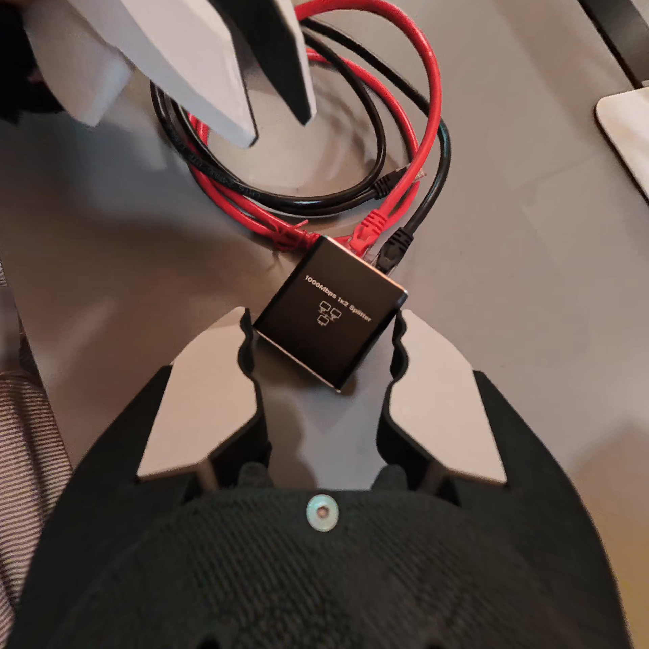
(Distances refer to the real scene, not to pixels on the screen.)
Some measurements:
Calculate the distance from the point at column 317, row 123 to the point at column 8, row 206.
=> 18.0 cm
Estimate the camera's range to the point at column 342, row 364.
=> 12.6 cm
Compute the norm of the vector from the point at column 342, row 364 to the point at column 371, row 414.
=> 4.7 cm
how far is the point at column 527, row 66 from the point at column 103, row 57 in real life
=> 37.0 cm
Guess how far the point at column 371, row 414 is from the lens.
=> 15.4 cm
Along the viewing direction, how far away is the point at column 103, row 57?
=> 6.9 cm
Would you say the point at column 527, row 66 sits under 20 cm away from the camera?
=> no
